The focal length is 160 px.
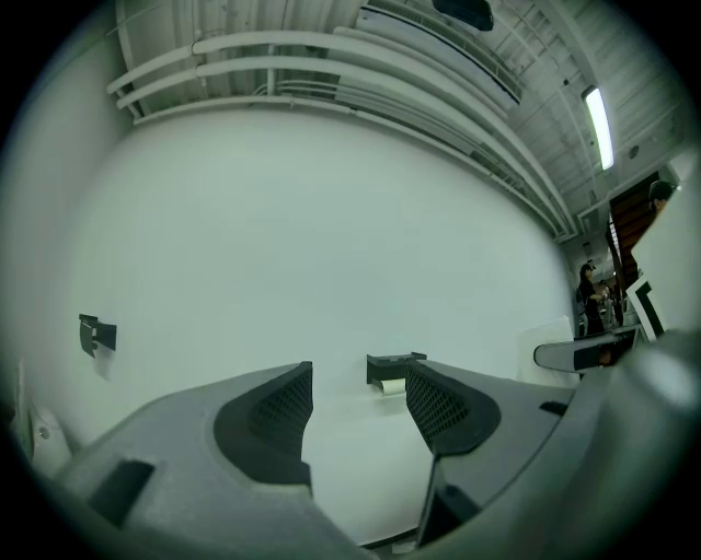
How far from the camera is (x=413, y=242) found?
0.742m

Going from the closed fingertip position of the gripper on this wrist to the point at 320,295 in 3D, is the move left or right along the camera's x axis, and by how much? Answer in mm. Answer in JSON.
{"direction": "left", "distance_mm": 125}

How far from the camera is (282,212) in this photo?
1.989ft

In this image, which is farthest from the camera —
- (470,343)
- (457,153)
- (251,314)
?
(457,153)

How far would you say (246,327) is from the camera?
0.471 metres

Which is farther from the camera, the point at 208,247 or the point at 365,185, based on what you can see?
the point at 365,185

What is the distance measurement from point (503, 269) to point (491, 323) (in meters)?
0.452

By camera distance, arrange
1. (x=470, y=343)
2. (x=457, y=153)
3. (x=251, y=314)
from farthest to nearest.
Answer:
(x=457, y=153)
(x=470, y=343)
(x=251, y=314)

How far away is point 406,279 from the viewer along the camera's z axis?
0.675 metres

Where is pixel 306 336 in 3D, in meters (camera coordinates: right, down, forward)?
(-0.157, 0.187, 0.513)

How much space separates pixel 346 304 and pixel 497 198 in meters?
1.807

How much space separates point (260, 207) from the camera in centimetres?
58.7

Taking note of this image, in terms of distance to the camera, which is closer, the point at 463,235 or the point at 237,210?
the point at 237,210

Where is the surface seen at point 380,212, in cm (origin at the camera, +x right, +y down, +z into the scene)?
(12.3, -31.3, 73.6)

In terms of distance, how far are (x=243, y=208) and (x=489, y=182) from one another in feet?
6.732

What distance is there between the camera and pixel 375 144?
0.887 m

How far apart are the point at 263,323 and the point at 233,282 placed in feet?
0.577

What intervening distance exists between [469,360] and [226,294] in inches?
42.24

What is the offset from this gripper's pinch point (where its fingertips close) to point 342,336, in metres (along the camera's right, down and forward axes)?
(-0.049, 0.140, 0.431)

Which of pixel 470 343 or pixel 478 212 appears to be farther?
pixel 478 212

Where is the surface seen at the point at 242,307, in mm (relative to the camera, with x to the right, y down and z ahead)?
(-369, 94, 482)

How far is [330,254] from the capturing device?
614 millimetres

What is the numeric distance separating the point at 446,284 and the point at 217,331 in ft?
3.115

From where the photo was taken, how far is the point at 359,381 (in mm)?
513

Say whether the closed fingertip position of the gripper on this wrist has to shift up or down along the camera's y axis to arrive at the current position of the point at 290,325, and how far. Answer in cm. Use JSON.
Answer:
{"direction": "down", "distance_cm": 9.7}

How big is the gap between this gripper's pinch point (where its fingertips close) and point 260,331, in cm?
49.6

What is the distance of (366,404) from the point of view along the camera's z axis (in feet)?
1.621
